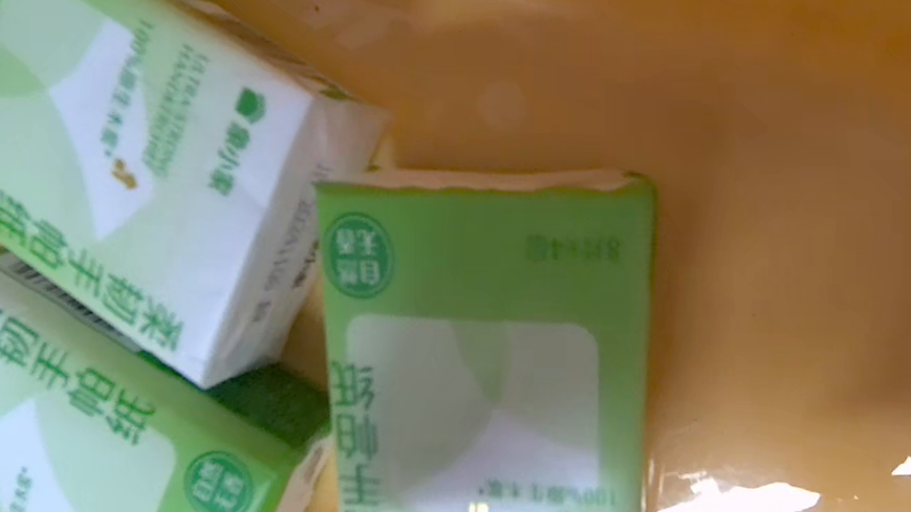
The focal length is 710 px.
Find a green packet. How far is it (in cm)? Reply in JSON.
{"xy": [487, 276], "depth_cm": 10.7}
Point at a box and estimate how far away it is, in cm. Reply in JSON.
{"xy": [110, 124], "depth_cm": 11.5}
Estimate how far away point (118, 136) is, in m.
0.115
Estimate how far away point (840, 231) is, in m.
0.123
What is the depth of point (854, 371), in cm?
12.7
